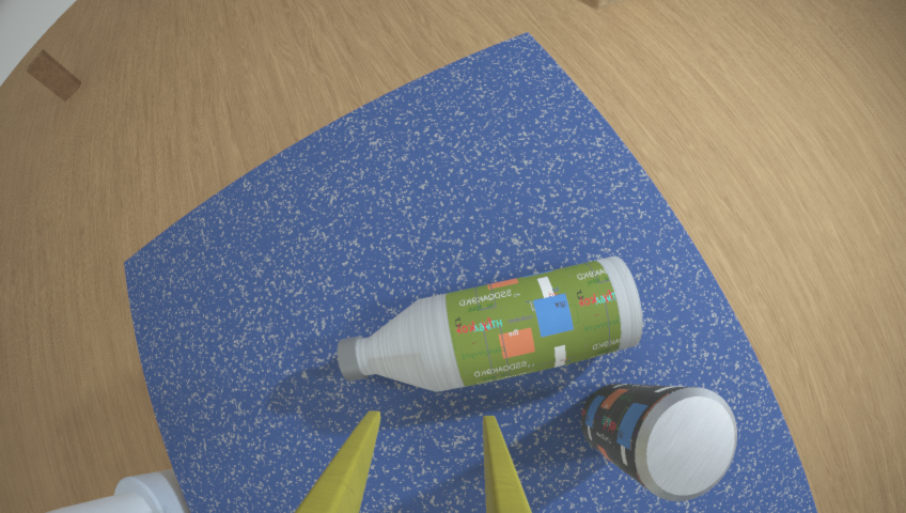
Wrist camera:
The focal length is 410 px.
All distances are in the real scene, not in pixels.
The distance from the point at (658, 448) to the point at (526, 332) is 10.7 cm.
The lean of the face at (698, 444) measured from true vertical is 90 degrees.
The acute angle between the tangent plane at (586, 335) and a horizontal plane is 32 degrees.
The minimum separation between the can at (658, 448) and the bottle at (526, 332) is 2.3 cm.
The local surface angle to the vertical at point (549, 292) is 65 degrees.
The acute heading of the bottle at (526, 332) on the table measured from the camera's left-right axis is 11 degrees.
